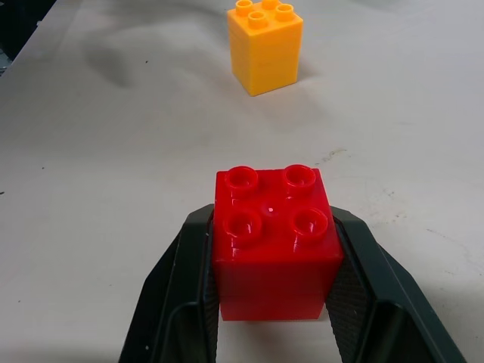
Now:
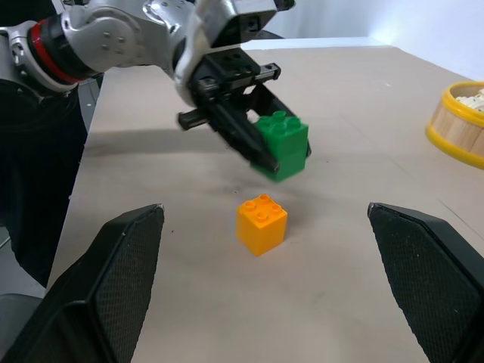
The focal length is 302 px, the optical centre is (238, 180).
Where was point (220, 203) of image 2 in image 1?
[220, 33]
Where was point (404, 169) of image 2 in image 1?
out of view
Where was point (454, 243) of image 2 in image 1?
on the gripper
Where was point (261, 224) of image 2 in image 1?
[255, 32]
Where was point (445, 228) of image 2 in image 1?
on the gripper
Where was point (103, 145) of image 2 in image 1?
out of view
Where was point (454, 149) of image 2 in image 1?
out of view
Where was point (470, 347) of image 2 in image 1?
on the gripper
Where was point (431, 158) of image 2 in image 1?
out of view
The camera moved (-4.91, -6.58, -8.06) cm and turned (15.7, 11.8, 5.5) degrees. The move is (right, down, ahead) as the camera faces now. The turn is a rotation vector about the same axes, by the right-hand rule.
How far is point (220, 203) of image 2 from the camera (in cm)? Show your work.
Match in image 1: (220, 33)
Lens distortion: small
With the camera's turn undone = (220, 33) rotated by (-15.7, -11.8, -5.5) degrees = (150, 127)
Disparity in y = 127 - 203 = -76 px
Pixels from centre = 127 - 180 = -53 px
Depth = (focal length · move down - pixels from centre · move ahead) / disparity = (302 · (-6.58) - (-53) · (-8.06)) / (-76) = (-1987.16 - 427.18) / (-76) = -2414.34 / (-76) = 31.8 cm
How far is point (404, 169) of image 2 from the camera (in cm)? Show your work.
Match in image 1: out of view, so can't triangulate
Depth ≈ 38.7 cm
